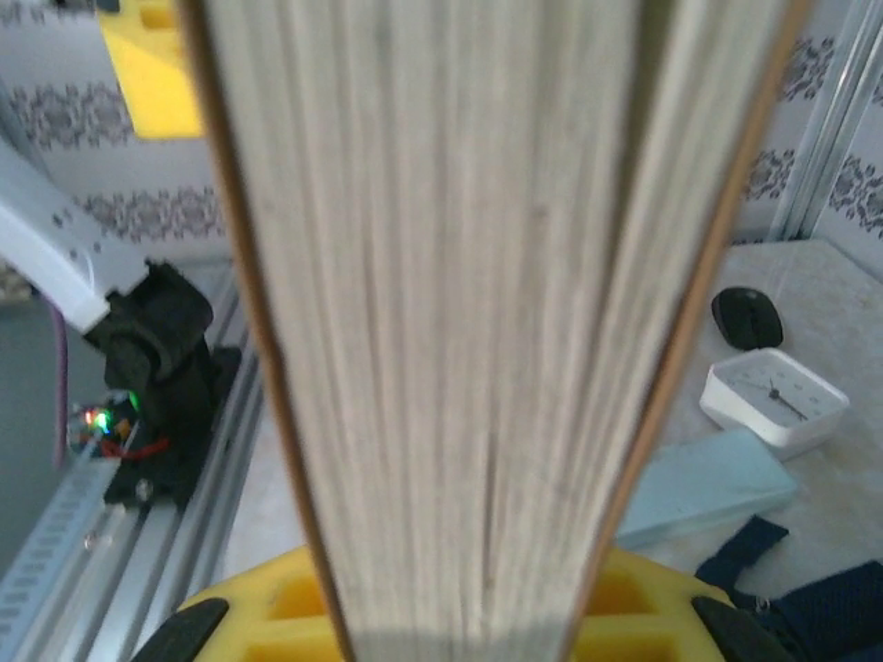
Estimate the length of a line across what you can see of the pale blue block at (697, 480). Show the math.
Real size ≈ 6.4 cm
Endpoints: (687, 443), (710, 526)
Size in the image = √((710 - 687)² + (526 - 443)²) = 86 px
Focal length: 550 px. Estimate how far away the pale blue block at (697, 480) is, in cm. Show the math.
Depth = focal length × real size / size in the image = 550 × 6.4 / 86 = 40.9 cm
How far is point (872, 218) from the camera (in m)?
0.655
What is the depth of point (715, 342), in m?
0.570
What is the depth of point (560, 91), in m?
0.044
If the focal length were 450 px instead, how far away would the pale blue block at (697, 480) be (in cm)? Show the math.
Depth = focal length × real size / size in the image = 450 × 6.4 / 86 = 33.5 cm
